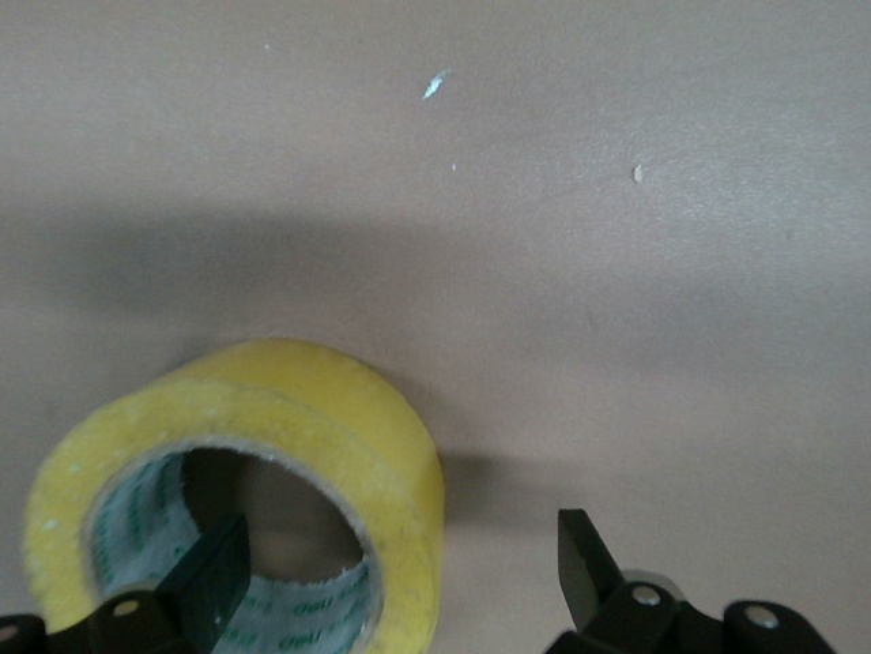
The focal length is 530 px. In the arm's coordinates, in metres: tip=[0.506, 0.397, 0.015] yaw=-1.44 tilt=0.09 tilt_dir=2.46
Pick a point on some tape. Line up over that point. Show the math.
Tape: pixel (297, 405)
Spot straight below the gripper: (404, 521)
Error right in the picture ≈ -0.022 m
Error up in the picture ≈ 0.046 m
Picture right, in the arm's axes = (cos(yaw), sin(yaw)) = (cos(-1.44), sin(-1.44)) = (0.130, -0.991)
Picture up, in the arm's axes = (-sin(yaw), cos(yaw)) = (0.991, 0.130)
Move = error right × picture right + error up × picture up = -0.022 × (0.130, -0.991) + 0.046 × (0.991, 0.130) = (0.043, 0.028) m
New position = tip + move = (0.506, 0.397) + (0.043, 0.028) = (0.549, 0.425) m
Length of the move = √(0.043² + 0.028²) = 0.051 m
Lined up before moving (within 0.02 m)? 0.051 ≥ 0.02, so no
